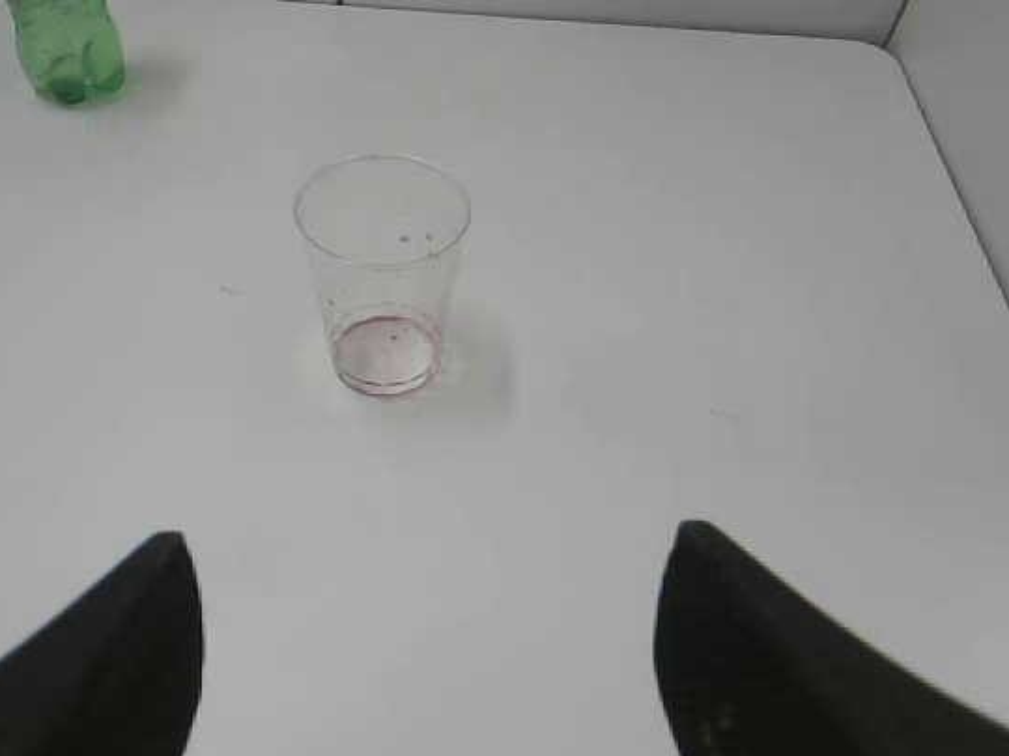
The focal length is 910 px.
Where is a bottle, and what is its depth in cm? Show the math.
Location: (70, 42)
Endpoints: (20, 56), (117, 40)
Apparent span = √((117 − 20)² + (56 − 40)²) = 98 px
Actual span ≈ 5.4 cm
Depth = focal length × actual span / apparent span = 910 × 5.4 / 98 = 50.1 cm
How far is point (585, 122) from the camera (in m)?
0.562
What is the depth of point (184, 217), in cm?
49.6
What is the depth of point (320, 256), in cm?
36.0
